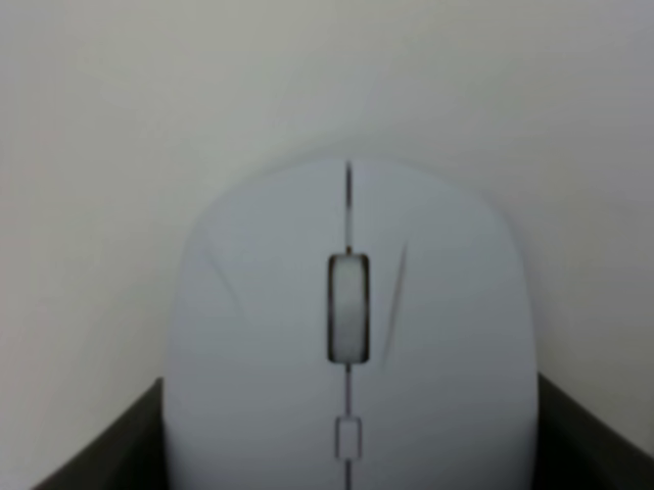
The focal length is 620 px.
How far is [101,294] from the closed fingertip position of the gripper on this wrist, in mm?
54

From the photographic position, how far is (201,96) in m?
0.117

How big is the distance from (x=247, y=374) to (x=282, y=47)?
0.059m

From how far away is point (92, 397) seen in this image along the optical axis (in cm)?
13.5

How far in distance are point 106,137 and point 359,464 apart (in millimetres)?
76

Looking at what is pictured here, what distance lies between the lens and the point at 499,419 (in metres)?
0.102

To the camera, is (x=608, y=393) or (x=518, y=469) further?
(x=608, y=393)

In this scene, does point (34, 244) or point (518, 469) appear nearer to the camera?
point (518, 469)

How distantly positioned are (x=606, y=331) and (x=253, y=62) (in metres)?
0.087

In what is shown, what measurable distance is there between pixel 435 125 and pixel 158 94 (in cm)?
5.2

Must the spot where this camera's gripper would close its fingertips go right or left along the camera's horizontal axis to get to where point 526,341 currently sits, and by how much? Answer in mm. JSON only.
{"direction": "right", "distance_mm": 30}

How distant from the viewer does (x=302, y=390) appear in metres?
0.100

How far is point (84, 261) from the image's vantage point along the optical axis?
127 mm

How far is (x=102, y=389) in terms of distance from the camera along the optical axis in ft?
0.442

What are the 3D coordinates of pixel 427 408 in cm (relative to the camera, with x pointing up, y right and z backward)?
(-2.6, 1.6, -10.0)

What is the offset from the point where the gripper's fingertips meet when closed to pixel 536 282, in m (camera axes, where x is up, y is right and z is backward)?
(0.023, 0.039, -0.004)

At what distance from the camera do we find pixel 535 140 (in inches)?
4.55

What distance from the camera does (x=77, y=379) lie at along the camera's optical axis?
0.441 ft

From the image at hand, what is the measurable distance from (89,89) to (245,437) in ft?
0.230

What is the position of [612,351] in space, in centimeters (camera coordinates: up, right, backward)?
(-2.1, 5.7, -12.7)

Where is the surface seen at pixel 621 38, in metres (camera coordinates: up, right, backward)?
(0.036, 0.051, -0.110)

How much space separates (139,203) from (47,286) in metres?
0.027

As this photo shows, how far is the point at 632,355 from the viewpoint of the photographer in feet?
0.417

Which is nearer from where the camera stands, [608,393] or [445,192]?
[445,192]
